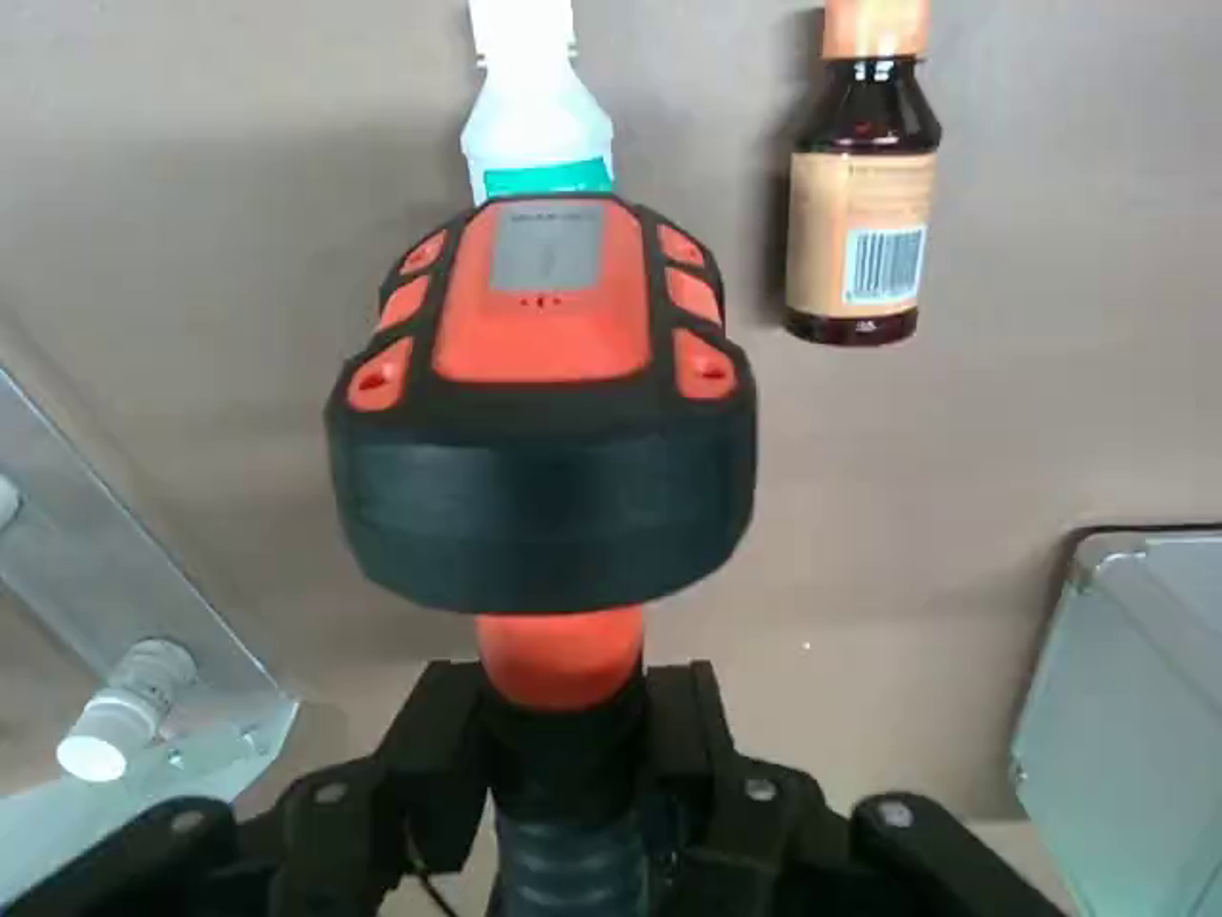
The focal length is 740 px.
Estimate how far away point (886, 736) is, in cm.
39.0
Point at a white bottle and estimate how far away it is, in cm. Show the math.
Location: (537, 134)
Edge pixels: (476, 102), (596, 102)
Size in the image = 596 - 476 = 120 px
True size ≈ 3.5 cm
Depth = focal length * true size / size in the image = 740 * 3.5 / 120 = 21.6 cm
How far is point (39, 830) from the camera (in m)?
0.37
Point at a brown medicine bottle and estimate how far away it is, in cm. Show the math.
Location: (871, 134)
Edge pixels: (793, 161), (932, 179)
Size in the image = sqrt((932 - 793)^2 + (179 - 161)^2) = 140 px
True size ≈ 4.1 cm
Depth = focal length * true size / size in the image = 740 * 4.1 / 140 = 21.7 cm
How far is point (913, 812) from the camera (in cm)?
9.5
